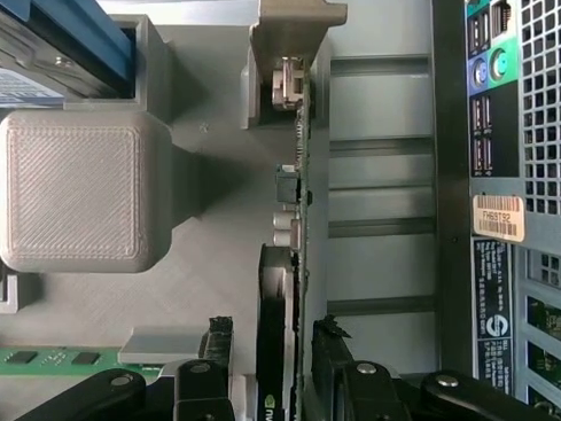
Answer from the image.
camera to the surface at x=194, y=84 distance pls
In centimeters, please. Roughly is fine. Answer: Roughly 21 cm from the viewpoint.
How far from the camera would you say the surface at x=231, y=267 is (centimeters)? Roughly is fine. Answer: 22 cm, roughly.
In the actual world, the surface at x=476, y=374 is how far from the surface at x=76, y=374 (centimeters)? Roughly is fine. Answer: 18 cm
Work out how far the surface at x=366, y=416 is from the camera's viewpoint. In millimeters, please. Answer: Its depth is about 85 mm.
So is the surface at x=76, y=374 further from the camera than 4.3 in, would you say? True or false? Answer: True.
